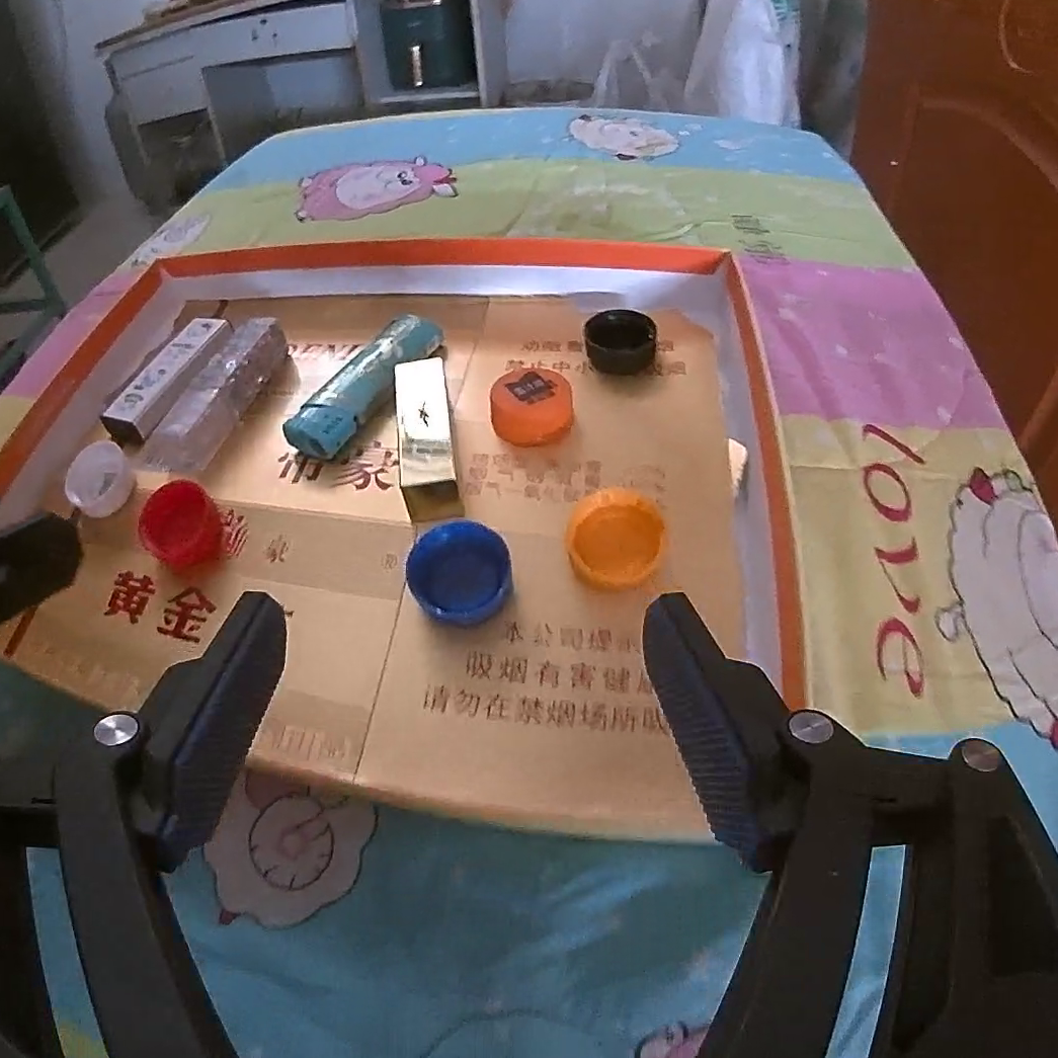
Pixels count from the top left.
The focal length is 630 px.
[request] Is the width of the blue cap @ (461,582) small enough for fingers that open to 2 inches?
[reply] Yes.
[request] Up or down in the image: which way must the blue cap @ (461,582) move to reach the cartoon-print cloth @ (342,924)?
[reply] down
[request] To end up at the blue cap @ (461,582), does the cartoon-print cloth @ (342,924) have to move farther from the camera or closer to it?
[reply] farther
